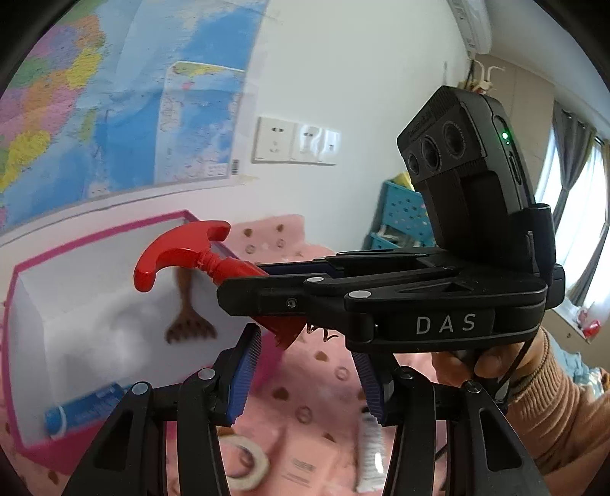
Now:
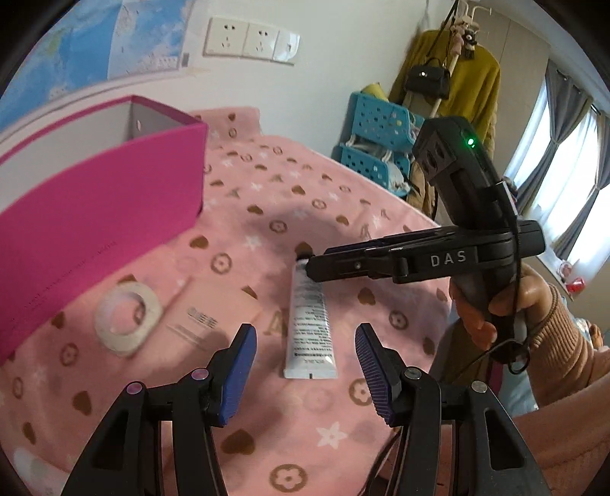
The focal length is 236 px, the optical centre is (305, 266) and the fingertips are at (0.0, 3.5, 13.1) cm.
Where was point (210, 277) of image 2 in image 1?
[298, 428]
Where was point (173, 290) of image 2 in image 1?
[270, 439]
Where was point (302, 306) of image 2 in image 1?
[369, 448]
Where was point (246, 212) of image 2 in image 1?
[315, 360]
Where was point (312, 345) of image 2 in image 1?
[375, 472]
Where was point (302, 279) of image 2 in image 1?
[368, 428]
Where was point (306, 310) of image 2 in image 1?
[371, 451]
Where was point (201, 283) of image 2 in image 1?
[293, 434]
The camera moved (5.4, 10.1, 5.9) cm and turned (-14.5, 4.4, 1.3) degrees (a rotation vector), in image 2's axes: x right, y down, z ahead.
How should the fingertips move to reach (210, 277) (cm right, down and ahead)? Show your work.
In image 1: (298, 428)
Lens distortion: too large to triangulate
Depth by eye ≈ 17.6 cm
Right of the camera ≈ -7.5 cm
Down from the camera ≈ 0.9 cm
From the fingertips = (right, down, depth) − fingertips = (-7.5, 0.9, 17.6) − (0.0, 3.5, 13.1) = (-7.5, -2.6, 4.5) cm
Between the fingers? no
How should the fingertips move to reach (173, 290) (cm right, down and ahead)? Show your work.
In image 1: (270, 439)
Lens distortion: too large to triangulate
Depth by eye ≈ 15.9 cm
Right of the camera ≈ -10.1 cm
Down from the camera ≈ 1.8 cm
From the fingertips = (right, down, depth) − fingertips = (-10.1, 1.8, 15.9) − (0.0, 3.5, 13.1) = (-10.1, -1.7, 2.8) cm
Between the fingers? no
